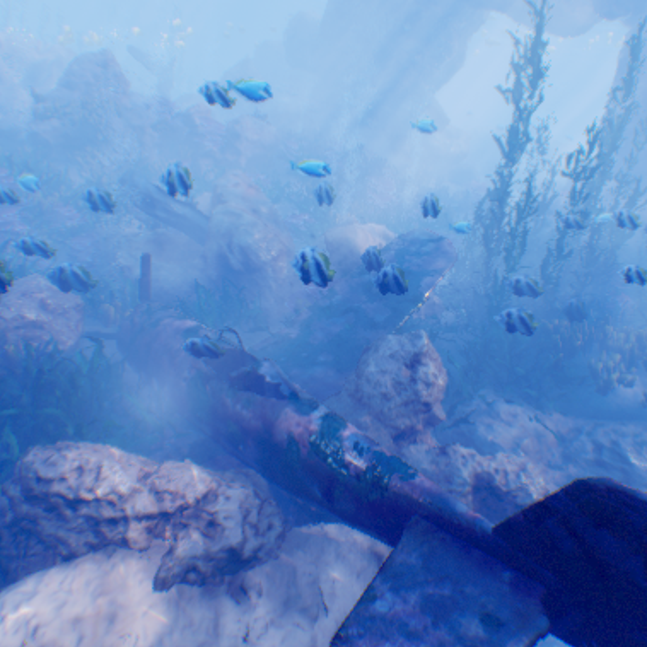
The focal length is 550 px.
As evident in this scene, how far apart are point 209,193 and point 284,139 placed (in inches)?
325

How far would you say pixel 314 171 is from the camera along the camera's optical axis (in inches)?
388

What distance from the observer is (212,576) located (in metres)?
6.72

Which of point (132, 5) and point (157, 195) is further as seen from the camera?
point (132, 5)

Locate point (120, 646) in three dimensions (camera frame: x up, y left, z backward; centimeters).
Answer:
(-309, 193, -579)

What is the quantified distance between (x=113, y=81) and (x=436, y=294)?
15424 mm

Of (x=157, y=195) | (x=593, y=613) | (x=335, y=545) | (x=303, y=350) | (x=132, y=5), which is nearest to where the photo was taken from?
(x=593, y=613)

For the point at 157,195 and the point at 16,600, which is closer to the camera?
the point at 16,600

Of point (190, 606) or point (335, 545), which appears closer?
point (190, 606)

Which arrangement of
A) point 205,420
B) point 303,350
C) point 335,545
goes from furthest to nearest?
point 303,350 > point 205,420 > point 335,545

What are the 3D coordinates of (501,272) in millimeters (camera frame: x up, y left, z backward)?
(1765, -6012, -17767)

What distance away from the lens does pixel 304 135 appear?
93.3 feet

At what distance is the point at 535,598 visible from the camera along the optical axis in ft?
15.9

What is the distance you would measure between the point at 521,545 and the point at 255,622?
309 cm

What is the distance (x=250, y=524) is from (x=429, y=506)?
95.6 inches

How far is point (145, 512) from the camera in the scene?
6.75 metres

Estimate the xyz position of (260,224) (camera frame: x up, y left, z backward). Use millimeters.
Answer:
(2668, 1605, -14477)

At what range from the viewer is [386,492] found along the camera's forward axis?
244 inches

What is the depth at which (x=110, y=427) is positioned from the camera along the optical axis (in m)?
8.86

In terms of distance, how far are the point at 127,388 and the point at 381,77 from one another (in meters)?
27.8

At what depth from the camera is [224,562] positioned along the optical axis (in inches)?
269

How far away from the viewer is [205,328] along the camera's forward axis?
9.97 metres

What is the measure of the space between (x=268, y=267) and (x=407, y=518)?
9.23m
